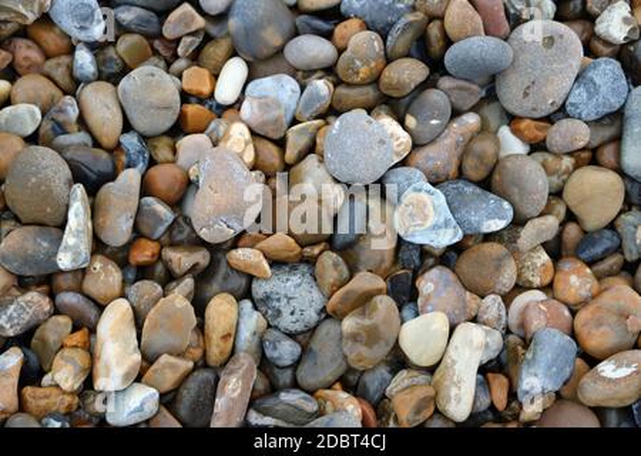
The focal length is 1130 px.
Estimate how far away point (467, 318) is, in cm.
57.3
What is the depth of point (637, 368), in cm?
54.7
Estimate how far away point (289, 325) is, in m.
0.572
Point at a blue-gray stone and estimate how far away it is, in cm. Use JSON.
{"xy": [289, 298], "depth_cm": 57.2}
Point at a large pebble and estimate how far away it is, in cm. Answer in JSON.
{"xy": [539, 69], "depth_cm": 59.3}
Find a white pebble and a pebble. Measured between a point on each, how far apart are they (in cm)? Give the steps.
White pebble: pixel (231, 80), depth ~ 60.5 cm
Pebble: pixel (459, 372), depth ~ 55.3 cm
Gap in the image plane ~ 19.0 cm
Depth gap = 60.5 - 55.3 = 5.2 cm
Distance = sqrt(gap in the image plane**2 + depth gap**2) = sqrt(19.0**2 + 5.2**2) = 19.7 cm
